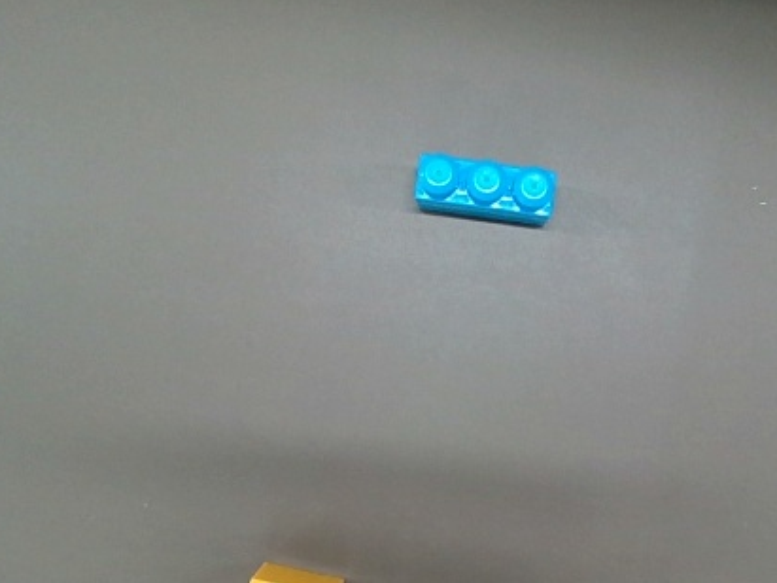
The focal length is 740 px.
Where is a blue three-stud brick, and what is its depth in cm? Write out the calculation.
Location: (486, 190)
Opposite edges: (416, 179), (553, 199)
Apparent span = √((553 − 416)² + (199 − 179)²) = 138 px
Physical span ≈ 9.3 cm
Distance = focal length × physical span ÷ apparent span = 740 × 9.3 ÷ 138 = 49.9 cm
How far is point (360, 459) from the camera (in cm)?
55.3
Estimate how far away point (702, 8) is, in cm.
53.3
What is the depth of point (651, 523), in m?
0.561
